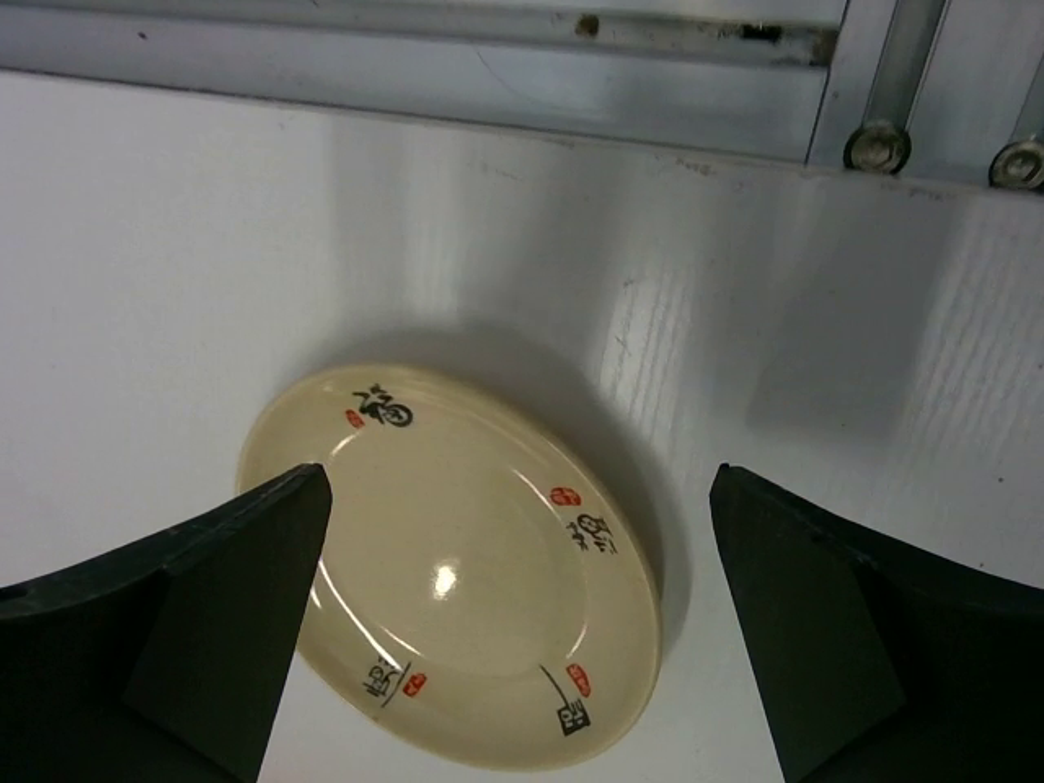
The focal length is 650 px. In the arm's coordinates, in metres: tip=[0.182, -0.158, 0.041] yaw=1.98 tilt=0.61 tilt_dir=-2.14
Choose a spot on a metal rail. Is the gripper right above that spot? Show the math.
Metal rail: at (488, 49)
Going straight down, the gripper lands at: (557, 429)
Gap right in the picture ≈ -0.026 m
Gap up in the picture ≈ 0.096 m
Picture right, in the arm's axes = (cos(yaw), sin(yaw)) = (cos(1.98), sin(1.98)) = (-0.398, 0.917)
Picture up, in the arm's axes = (-sin(yaw), cos(yaw)) = (-0.917, -0.398)
Move = gap right × picture right + gap up × picture up = -0.026 × (-0.398, 0.917) + 0.096 × (-0.917, -0.398) = (-0.078, -0.062) m
New position = tip + move = (0.182, -0.158) + (-0.078, -0.062) = (0.104, -0.220) m
Length of the move = √((-0.078)² + (-0.062)²) = 0.100 m
Lined up (within 0.02 m)? 0.100 ≥ 0.02, so no
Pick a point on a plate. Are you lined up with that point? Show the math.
Plate: at (457, 573)
Going straight down, the gripper lands at: (557, 429)
Gap right in the picture ≈ -0.037 m
Gap up in the picture ≈ -0.060 m
Picture right, in the arm's axes = (cos(yaw), sin(yaw)) = (cos(1.98), sin(1.98)) = (-0.398, 0.917)
Picture up, in the arm's axes = (-sin(yaw), cos(yaw)) = (-0.917, -0.398)
Move = gap right × picture right + gap up × picture up = -0.037 × (-0.398, 0.917) + (-0.060) × (-0.917, -0.398) = (0.070, -0.010) m
New position = tip + move = (0.182, -0.158) + (0.070, -0.010) = (0.252, -0.168) m
Length of the move = √(0.070² + (-0.010)²) = 0.071 m
Lined up (within 0.02 m)? 0.071 ≥ 0.02, so no
